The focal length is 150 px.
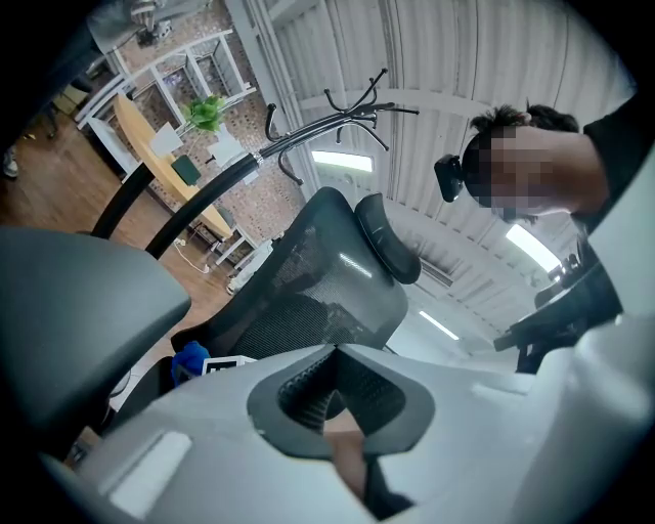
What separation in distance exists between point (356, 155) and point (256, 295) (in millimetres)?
1937

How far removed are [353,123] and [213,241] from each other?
2847 mm

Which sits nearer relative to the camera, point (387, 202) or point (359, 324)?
point (359, 324)

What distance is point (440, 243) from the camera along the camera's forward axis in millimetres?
1916

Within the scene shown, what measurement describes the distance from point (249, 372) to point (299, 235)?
0.900 ft

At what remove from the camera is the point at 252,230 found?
2868 millimetres

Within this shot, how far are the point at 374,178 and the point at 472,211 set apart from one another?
1.52 m

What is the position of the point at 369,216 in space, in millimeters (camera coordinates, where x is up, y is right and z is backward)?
(142, 113, -435)

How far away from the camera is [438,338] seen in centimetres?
324.3

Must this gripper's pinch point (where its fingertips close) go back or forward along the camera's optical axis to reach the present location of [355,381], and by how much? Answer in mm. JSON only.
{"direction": "back", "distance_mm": 29}

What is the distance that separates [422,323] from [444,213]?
9.565 ft

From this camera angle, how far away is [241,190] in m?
2.34

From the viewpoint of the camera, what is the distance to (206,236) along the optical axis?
7.172 feet

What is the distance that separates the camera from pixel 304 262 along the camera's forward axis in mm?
315

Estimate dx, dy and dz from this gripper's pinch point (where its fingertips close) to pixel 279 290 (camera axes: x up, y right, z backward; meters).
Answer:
(0.005, -0.105, -0.170)

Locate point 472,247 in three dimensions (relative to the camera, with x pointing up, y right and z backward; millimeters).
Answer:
(239, 1916, -1673)

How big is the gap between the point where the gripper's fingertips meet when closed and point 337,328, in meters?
0.26

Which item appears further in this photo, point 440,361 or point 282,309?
point 440,361

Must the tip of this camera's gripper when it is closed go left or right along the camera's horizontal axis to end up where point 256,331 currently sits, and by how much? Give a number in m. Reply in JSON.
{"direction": "left", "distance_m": 0.143}

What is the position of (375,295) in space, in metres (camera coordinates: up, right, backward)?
(-0.090, 0.128, -0.442)

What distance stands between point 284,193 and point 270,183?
0.37 metres

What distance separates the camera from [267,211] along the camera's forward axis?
2.90m

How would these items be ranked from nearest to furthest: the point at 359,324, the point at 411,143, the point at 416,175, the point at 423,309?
the point at 359,324 → the point at 411,143 → the point at 416,175 → the point at 423,309

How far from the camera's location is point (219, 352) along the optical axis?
218 millimetres

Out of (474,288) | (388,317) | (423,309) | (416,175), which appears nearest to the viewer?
(388,317)

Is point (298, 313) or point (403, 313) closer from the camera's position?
point (298, 313)

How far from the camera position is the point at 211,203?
0.33 meters
